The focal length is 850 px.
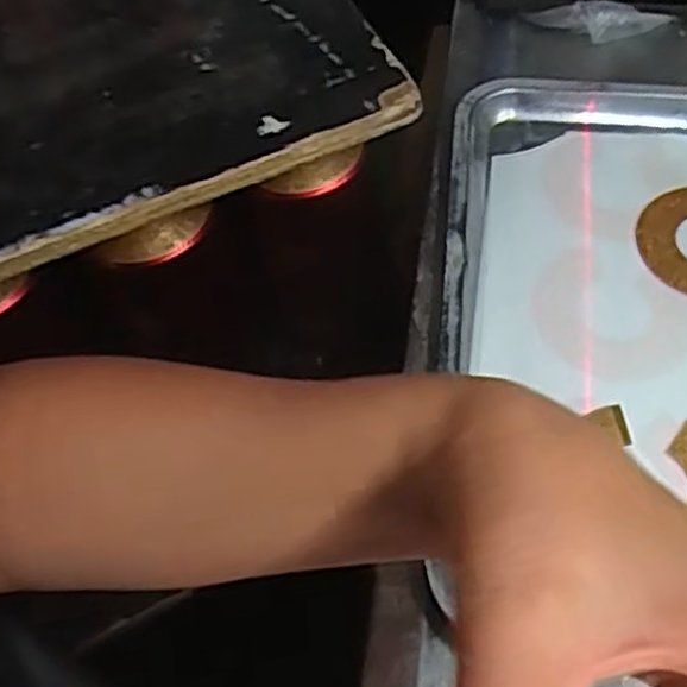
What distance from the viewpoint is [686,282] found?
1.478 feet

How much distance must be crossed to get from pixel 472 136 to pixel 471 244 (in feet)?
0.286

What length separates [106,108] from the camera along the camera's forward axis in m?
0.465

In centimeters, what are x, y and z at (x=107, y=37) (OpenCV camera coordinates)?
(-13.8, -18.3, 50.8)

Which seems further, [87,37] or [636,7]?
[636,7]

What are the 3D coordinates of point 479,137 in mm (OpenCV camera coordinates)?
(84, -128, 508)

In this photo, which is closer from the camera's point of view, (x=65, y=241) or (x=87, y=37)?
(x=65, y=241)

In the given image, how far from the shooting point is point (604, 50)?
1.851ft

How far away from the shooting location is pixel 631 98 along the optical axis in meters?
0.514

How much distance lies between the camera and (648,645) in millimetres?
164

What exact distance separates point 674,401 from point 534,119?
208mm

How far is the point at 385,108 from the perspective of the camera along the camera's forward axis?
1.408 feet

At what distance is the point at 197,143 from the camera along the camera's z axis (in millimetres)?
431

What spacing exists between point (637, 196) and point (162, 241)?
271mm

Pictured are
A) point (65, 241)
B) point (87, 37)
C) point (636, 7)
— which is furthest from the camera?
point (636, 7)

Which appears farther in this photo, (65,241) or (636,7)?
(636,7)

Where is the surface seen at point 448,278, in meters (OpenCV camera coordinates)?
(0.056, -0.035, 0.441)

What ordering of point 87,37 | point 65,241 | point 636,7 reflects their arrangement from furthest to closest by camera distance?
point 636,7 → point 87,37 → point 65,241

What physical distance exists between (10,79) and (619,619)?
454 mm

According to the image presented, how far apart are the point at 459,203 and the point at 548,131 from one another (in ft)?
0.318

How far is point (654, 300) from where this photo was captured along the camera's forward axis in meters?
0.445

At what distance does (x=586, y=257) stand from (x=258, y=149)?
18.8cm

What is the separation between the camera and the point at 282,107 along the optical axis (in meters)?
0.435
